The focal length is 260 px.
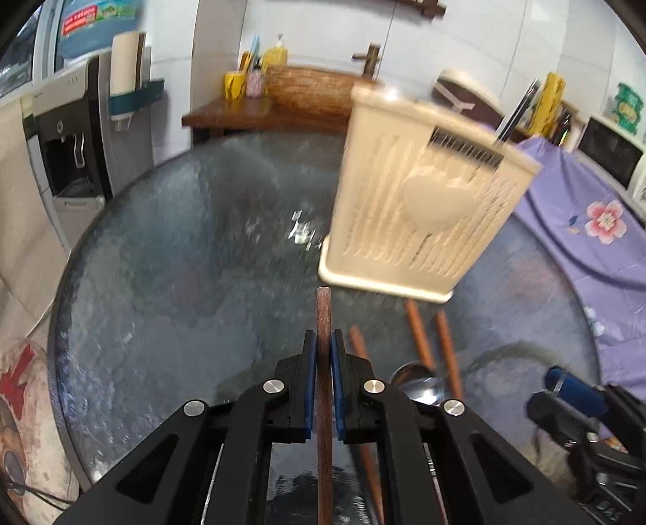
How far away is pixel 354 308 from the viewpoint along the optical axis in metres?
0.213

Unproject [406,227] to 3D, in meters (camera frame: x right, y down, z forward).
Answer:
(0.061, -0.025, 0.181)

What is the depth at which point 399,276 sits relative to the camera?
8.57 inches

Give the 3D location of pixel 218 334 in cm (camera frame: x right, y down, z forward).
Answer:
(-7.7, 5.3, 17.5)

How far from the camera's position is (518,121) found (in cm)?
15.8

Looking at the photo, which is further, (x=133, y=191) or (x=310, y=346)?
(x=133, y=191)

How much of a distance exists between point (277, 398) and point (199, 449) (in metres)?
0.031

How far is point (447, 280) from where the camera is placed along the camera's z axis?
0.705 ft

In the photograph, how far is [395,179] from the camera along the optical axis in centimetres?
15.6

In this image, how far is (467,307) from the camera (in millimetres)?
236

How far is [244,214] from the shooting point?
0.282m

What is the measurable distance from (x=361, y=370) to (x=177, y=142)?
89.5 cm

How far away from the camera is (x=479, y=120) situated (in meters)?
0.721

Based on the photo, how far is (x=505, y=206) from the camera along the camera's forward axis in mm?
152

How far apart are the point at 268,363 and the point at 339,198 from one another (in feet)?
0.411

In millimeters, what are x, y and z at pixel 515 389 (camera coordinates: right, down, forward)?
(182, 118, 171)

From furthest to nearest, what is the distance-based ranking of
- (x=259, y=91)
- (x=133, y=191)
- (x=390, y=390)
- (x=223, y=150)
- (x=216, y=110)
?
(x=259, y=91), (x=216, y=110), (x=223, y=150), (x=133, y=191), (x=390, y=390)

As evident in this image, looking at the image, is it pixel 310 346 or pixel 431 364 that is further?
pixel 431 364

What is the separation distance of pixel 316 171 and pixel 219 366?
32.2 cm

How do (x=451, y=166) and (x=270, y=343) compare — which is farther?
(x=270, y=343)

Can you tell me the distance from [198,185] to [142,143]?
0.592m

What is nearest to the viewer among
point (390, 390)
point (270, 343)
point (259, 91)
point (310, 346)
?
point (390, 390)

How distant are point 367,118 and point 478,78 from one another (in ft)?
3.929
